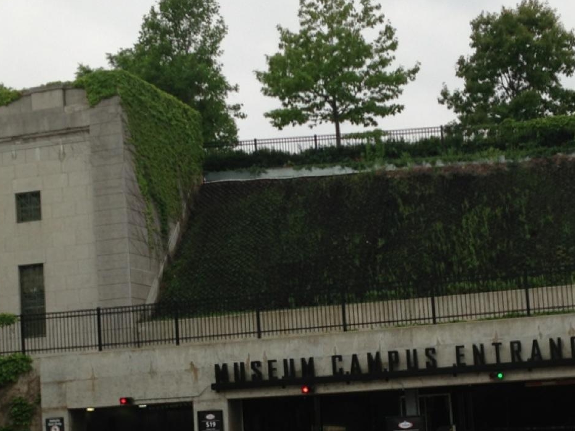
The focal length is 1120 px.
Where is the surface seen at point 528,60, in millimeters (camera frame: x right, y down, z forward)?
(15542, -9900, 73615)

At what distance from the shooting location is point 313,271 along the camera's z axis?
44.5m

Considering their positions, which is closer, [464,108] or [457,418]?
[457,418]

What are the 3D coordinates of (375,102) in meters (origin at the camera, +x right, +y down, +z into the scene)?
(4.84, -6.19, 62.63)

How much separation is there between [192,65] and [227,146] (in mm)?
12992

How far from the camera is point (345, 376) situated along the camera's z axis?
30.7m

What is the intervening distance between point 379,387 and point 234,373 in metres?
4.23

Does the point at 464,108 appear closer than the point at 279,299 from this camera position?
No

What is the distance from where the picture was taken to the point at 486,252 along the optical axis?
44448 millimetres

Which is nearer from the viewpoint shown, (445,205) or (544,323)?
(544,323)

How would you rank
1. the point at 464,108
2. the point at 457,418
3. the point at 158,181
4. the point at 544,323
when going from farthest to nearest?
the point at 464,108 > the point at 158,181 > the point at 457,418 > the point at 544,323

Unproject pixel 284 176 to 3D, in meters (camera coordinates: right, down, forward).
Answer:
(-0.13, -1.80, 52.60)

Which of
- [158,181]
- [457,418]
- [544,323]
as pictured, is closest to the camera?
[544,323]

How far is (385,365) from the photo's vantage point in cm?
3075

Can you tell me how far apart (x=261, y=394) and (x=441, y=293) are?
11669 mm

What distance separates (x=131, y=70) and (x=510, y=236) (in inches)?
1330

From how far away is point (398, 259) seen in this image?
44.8 meters

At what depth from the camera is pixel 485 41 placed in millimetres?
73984

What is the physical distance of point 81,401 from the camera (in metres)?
33.4

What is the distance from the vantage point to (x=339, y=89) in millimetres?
62415

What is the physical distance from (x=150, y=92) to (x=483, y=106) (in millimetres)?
33400

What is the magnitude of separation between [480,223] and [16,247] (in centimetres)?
1855

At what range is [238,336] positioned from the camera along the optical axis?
36445 millimetres
